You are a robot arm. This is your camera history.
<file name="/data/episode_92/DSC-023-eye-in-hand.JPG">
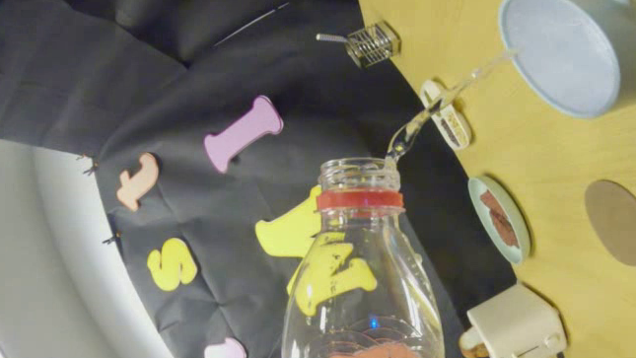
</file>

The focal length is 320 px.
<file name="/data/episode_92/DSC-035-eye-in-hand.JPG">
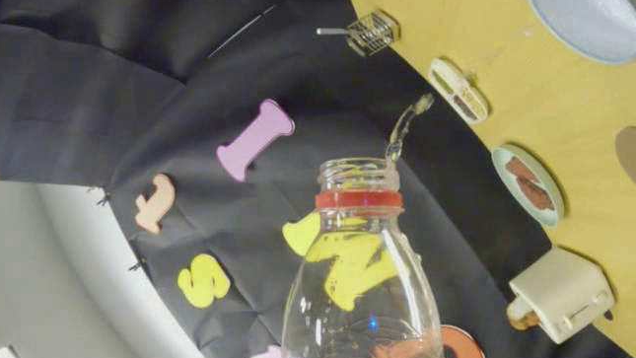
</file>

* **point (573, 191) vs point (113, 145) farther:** point (113, 145)
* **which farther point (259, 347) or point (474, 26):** point (259, 347)
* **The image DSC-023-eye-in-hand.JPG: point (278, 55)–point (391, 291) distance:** 1075 millimetres
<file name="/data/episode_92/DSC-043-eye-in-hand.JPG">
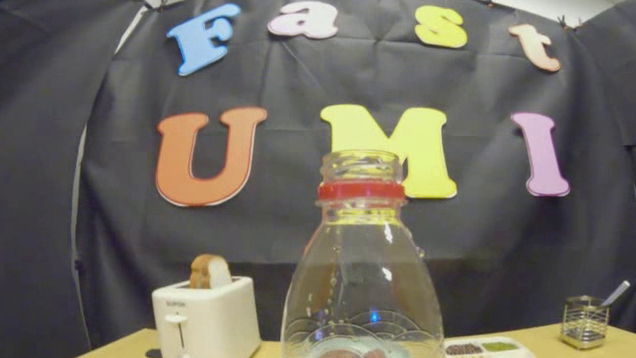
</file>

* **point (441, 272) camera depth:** 695 millimetres
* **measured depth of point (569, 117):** 830 millimetres
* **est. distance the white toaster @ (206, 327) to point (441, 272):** 549 millimetres
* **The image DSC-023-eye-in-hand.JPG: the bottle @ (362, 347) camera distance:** 81 millimetres
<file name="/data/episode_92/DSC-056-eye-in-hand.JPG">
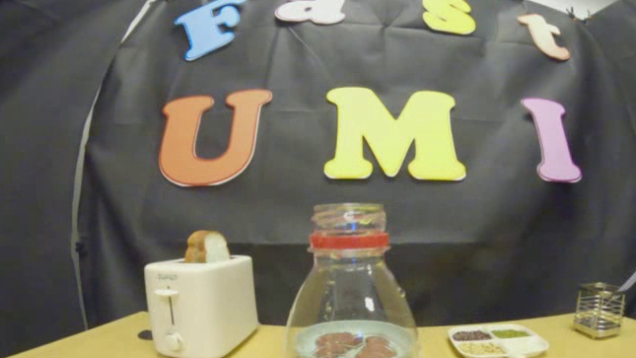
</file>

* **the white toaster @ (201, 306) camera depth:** 383 millimetres
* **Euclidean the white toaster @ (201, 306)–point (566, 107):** 1126 millimetres
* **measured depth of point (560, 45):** 876 millimetres
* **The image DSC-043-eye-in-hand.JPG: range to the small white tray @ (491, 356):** 409 millimetres
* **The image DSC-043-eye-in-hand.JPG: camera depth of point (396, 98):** 872 millimetres
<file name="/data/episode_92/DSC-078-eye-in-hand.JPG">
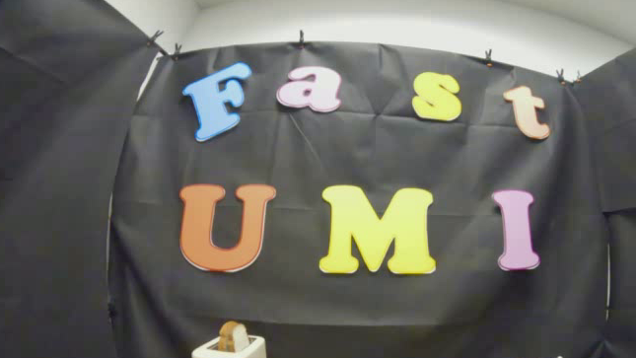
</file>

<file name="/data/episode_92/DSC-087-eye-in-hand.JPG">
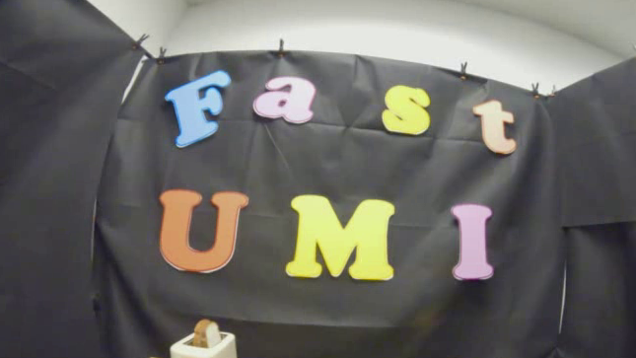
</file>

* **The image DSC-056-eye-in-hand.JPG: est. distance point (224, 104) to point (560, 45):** 1197 millimetres
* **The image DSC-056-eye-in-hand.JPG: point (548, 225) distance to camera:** 686 millimetres
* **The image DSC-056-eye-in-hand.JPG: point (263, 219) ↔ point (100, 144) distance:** 612 millimetres
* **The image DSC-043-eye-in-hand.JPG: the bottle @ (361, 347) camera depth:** 81 millimetres
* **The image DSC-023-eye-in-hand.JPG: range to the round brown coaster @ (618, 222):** 192 millimetres
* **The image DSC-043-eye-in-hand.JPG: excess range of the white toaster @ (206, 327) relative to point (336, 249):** 293 millimetres
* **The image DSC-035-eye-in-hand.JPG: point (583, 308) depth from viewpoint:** 381 millimetres
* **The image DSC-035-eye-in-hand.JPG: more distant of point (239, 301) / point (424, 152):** point (239, 301)
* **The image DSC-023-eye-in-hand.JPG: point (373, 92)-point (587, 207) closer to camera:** point (587, 207)
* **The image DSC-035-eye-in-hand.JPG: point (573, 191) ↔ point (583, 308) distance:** 245 millimetres
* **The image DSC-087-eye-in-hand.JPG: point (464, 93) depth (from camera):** 1268 millimetres
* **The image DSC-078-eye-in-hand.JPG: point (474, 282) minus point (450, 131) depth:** -224 millimetres
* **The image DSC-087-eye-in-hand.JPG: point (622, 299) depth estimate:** 650 millimetres
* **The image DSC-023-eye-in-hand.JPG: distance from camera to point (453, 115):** 546 millimetres
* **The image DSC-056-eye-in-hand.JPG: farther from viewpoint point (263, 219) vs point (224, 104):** point (224, 104)
